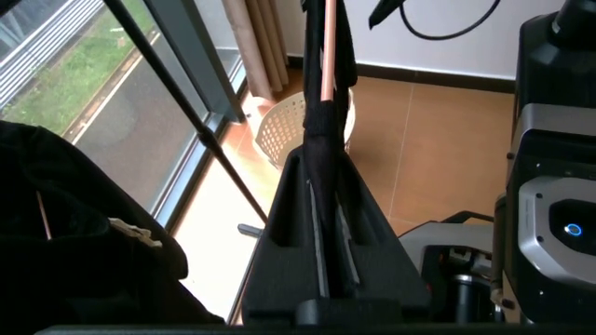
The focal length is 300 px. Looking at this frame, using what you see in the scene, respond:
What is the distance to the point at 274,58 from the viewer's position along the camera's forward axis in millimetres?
1557

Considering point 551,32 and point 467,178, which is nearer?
point 551,32

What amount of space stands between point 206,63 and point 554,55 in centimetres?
121.1

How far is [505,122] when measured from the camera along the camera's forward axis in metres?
1.420

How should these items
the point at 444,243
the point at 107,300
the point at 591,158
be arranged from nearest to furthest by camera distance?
the point at 107,300, the point at 591,158, the point at 444,243

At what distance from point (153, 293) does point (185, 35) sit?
1051mm

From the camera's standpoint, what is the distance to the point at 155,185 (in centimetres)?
140.8

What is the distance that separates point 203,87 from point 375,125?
89.1 centimetres

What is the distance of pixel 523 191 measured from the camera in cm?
41.7

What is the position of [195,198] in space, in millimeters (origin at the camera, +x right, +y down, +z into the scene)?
(-508, 158, 1532)

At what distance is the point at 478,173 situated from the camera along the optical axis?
132.3cm

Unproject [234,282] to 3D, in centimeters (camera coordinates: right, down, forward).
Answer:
(-25.7, 48.5, 127.0)

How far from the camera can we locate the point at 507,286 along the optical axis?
383 mm

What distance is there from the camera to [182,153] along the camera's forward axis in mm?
1535

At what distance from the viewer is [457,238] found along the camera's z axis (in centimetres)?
97.5

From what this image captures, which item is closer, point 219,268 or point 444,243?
point 444,243

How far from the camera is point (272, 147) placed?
4.475ft

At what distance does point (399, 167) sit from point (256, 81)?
852mm

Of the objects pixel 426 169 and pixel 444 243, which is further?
pixel 426 169

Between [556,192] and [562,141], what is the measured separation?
0.085 metres

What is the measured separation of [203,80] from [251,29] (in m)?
0.337

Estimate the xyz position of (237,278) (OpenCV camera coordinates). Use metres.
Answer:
(-0.243, 0.471, 1.277)

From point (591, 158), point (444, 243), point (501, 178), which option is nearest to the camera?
point (591, 158)
